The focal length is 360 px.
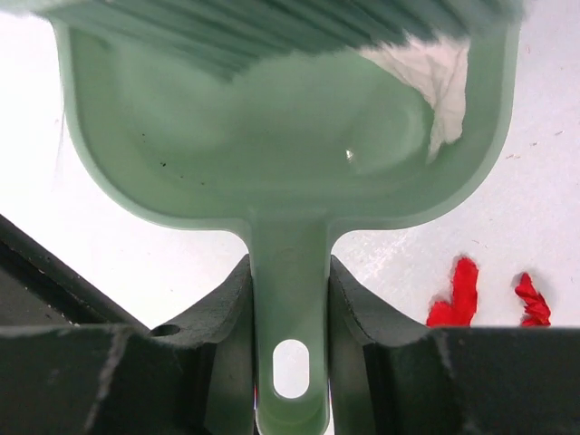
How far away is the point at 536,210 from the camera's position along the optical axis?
23.8cm

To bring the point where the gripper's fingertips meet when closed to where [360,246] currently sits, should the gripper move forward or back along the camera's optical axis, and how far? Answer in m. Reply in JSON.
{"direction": "forward", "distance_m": 0.109}

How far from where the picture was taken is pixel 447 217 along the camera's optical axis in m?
0.25

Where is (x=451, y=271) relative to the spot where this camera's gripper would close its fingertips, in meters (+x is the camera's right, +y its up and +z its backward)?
(0.115, -0.020, -0.106)

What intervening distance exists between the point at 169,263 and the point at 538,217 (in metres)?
0.27

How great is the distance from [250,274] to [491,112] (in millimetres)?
93

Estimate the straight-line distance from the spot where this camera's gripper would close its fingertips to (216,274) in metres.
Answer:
0.14

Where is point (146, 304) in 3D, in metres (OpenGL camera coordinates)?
(-0.123, -0.071, -0.293)

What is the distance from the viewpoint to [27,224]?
28.7 centimetres

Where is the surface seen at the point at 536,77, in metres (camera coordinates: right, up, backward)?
(0.151, 0.089, -0.218)

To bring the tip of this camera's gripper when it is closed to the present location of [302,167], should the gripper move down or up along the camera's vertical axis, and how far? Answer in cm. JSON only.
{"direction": "up", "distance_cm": 3.7}

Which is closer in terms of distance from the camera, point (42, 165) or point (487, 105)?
point (487, 105)

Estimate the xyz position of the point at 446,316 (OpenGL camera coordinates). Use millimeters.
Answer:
(113, -72, -262)

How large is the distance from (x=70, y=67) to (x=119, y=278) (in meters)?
0.22

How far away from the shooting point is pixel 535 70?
0.22 metres

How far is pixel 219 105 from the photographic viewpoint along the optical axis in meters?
0.13

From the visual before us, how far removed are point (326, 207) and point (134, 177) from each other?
0.211ft

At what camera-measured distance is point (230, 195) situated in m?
0.12

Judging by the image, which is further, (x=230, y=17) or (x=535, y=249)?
(x=535, y=249)

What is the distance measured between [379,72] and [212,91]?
0.06 m

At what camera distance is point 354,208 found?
117 millimetres

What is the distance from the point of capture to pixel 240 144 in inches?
5.29

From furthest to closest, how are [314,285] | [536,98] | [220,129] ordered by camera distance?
[536,98] → [220,129] → [314,285]

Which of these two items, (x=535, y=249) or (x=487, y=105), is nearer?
(x=487, y=105)

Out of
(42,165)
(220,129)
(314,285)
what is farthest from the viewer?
(42,165)

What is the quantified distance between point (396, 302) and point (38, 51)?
317mm

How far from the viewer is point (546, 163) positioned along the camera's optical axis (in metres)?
0.23
